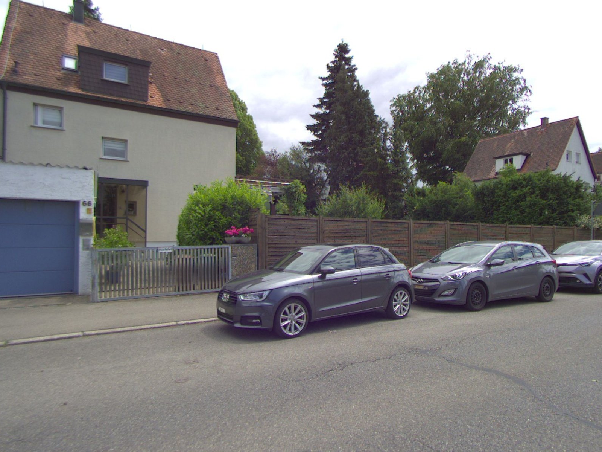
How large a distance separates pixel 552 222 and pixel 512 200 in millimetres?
3377

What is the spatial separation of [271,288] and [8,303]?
6.28 meters

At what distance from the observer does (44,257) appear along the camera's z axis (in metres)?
8.93

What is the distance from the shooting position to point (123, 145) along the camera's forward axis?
16.3m

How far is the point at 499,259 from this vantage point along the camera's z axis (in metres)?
8.20

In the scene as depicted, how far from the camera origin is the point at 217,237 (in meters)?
10.9

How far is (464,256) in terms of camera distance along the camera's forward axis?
1001cm

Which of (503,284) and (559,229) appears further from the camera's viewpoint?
(559,229)

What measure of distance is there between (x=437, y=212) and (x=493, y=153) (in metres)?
14.0

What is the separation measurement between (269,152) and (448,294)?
35840 mm

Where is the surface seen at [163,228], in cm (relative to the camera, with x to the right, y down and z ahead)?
(-619, 10, 1691)

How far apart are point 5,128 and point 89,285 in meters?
9.11

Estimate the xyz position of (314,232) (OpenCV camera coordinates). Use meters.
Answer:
(0.41, 0.20, 11.08)

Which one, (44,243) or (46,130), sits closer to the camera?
(44,243)

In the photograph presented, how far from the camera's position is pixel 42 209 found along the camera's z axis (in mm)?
8932

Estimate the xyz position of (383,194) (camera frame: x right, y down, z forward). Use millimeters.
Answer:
(7153, -2655, 31891)

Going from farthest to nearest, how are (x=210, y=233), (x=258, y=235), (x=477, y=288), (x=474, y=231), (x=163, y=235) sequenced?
(x=163, y=235), (x=474, y=231), (x=210, y=233), (x=258, y=235), (x=477, y=288)

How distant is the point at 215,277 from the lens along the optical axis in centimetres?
963

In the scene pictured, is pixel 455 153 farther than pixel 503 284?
Yes

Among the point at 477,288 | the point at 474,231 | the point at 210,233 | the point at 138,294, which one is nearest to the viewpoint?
the point at 477,288

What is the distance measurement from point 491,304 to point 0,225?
36.6 ft

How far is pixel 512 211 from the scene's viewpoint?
20.5 meters

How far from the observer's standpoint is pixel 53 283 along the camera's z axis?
9.01 meters
